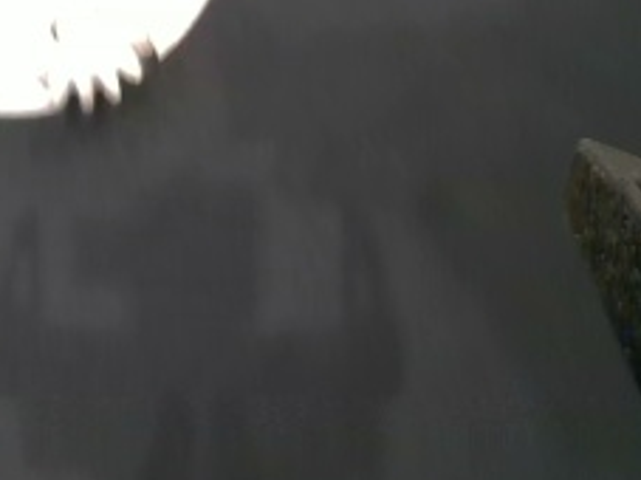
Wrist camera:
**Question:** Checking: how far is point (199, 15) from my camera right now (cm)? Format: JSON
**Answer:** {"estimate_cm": 28.3}

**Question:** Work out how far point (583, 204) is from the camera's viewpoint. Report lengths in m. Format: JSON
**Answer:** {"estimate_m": 0.132}

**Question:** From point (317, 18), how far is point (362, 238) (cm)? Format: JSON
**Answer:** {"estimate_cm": 7.0}

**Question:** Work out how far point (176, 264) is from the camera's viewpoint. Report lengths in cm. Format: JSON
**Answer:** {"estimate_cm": 28.8}

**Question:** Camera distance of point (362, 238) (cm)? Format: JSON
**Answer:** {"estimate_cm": 29.4}

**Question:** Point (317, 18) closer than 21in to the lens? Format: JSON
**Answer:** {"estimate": true}

